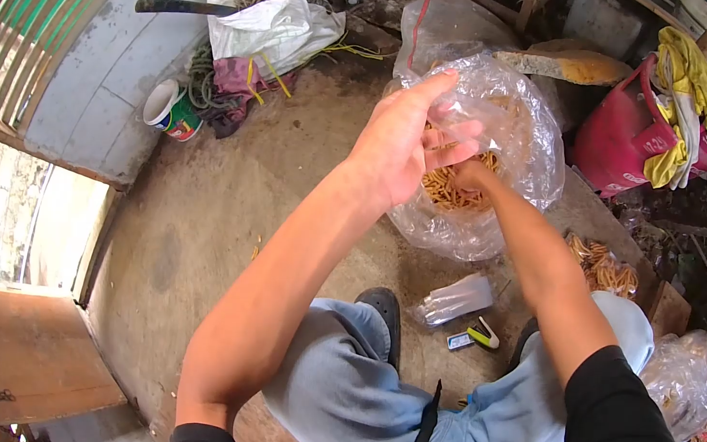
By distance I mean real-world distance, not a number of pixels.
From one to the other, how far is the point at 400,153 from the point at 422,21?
670 mm

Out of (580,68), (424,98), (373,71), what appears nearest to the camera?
(424,98)

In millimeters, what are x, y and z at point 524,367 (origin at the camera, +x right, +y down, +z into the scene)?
(203, 178, 279)

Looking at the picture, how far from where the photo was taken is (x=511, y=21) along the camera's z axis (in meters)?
0.647

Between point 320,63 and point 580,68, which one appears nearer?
point 580,68

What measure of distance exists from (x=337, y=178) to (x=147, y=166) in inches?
46.66

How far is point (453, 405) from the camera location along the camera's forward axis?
0.613 m

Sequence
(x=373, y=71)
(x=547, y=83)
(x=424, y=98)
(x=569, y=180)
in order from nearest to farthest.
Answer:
1. (x=424, y=98)
2. (x=547, y=83)
3. (x=569, y=180)
4. (x=373, y=71)

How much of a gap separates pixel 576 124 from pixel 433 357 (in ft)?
2.480

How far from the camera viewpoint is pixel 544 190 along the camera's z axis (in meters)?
0.464

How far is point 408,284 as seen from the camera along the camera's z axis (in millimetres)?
696

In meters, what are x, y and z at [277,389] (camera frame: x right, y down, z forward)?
(-0.073, 0.152, 0.232)

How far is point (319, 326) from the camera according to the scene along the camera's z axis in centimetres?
25.5

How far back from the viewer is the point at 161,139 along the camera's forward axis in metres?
1.004

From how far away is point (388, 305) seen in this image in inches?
25.09

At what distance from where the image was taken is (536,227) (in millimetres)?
290

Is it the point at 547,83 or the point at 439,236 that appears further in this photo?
the point at 547,83

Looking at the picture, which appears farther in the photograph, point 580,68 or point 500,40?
point 500,40

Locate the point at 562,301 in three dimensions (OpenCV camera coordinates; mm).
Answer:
(203, 78, 227)

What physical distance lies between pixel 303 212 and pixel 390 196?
68mm

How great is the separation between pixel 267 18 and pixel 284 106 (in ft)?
0.985

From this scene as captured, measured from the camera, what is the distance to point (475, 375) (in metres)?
0.611

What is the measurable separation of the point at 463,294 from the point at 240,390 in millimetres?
544
